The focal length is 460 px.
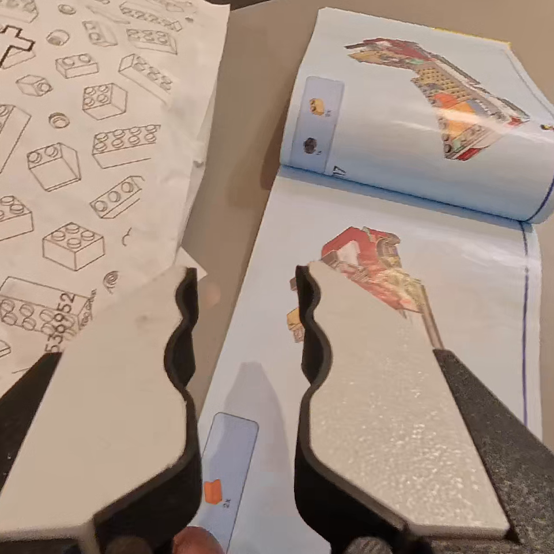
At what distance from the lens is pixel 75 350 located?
0.296 feet

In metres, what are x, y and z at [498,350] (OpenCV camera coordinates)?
(0.091, 0.032, 0.197)

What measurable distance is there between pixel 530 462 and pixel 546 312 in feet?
0.542

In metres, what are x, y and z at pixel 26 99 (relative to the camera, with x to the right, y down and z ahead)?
(-0.095, -0.066, 0.173)

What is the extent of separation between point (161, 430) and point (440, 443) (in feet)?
0.148

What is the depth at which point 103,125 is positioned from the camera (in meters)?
0.181

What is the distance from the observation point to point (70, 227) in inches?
6.33

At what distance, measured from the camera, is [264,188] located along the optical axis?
0.778 ft

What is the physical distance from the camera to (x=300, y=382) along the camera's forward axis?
18.1 centimetres

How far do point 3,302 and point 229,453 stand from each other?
0.304 feet

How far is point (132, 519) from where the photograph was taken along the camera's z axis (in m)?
0.063

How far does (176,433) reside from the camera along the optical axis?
0.073 m

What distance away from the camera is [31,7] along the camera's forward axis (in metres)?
0.198

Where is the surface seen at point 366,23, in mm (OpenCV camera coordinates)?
(57, -163, 319)

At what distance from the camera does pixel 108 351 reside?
0.090 meters
